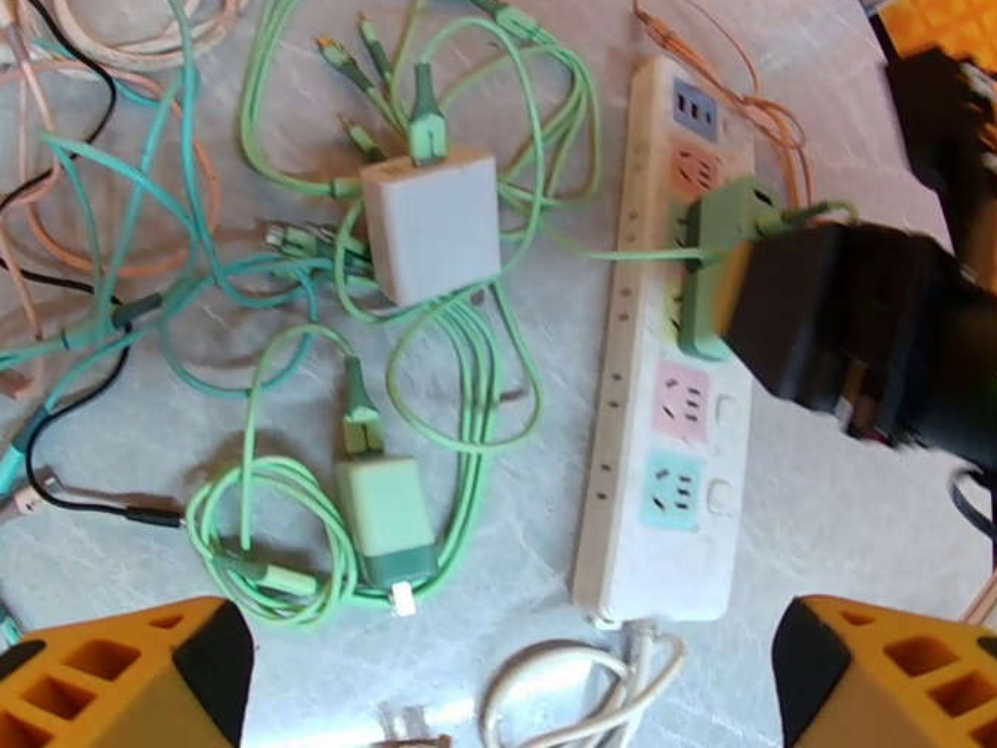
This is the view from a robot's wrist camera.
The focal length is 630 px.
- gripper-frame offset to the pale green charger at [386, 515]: 41 millimeters to the left, 67 millimeters down, 92 millimeters forward
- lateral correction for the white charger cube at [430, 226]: 28 millimeters to the left
